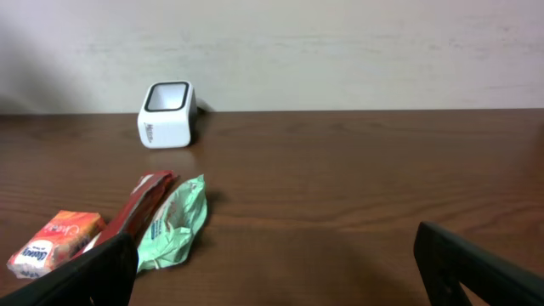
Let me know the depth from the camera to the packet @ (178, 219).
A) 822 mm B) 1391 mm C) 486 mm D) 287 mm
D)
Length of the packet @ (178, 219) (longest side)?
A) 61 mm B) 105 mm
B)
